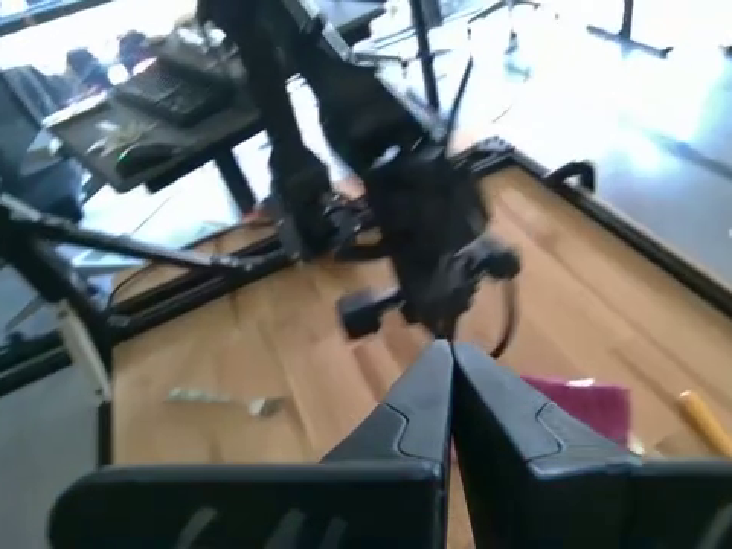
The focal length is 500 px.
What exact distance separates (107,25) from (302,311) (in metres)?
3.521

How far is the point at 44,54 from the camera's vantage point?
10.896 feet

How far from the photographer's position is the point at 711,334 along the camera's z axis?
21.32 inches

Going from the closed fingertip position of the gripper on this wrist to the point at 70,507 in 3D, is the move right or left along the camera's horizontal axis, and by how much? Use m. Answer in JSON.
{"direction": "left", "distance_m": 0.041}

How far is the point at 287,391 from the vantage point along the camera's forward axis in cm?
64.5

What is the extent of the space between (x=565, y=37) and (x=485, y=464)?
4001mm

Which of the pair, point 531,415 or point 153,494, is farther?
point 531,415

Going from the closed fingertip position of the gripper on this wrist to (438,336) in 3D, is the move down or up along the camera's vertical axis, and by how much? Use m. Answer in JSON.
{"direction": "down", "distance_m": 0.046}

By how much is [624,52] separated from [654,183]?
1.498m

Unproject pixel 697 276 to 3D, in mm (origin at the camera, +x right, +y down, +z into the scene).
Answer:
(420, 3, 590)

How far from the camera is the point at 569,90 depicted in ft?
9.347

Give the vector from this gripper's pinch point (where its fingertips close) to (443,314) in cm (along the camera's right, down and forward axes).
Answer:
(5.4, 2.0, 35.4)

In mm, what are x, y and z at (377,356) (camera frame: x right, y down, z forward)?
(17, 107, 648)

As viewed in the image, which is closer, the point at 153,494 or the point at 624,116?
the point at 153,494

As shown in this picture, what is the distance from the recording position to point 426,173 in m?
0.372

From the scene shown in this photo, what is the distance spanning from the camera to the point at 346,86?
0.436m

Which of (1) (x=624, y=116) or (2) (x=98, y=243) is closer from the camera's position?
(2) (x=98, y=243)

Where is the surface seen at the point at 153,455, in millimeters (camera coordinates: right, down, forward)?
(-260, 222, 627)

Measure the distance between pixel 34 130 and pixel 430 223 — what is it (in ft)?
8.162

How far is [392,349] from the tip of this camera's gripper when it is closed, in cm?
54.8

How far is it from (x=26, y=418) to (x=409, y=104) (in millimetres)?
744

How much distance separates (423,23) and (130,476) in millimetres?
3121

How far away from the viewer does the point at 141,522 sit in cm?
3.8

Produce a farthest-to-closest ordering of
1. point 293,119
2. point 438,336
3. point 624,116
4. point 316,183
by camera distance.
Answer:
point 624,116, point 316,183, point 293,119, point 438,336

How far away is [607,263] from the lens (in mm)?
659

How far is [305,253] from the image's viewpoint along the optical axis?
2.673 ft

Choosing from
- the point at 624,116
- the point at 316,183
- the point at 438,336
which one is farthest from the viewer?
the point at 624,116
